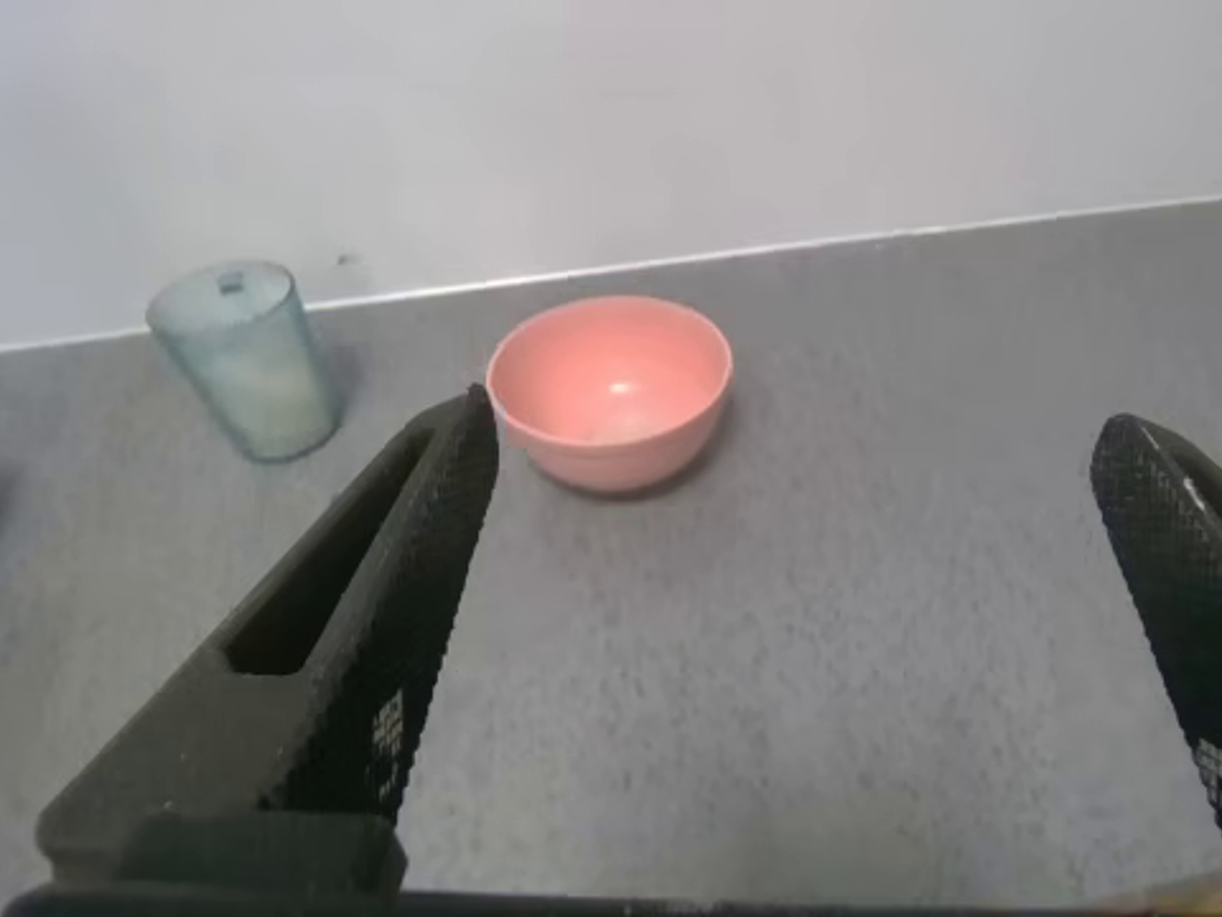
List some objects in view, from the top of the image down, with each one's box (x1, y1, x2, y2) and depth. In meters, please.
clear glass cup: [148, 262, 341, 461], 0.479 m
pink bowl: [486, 295, 733, 492], 0.568 m

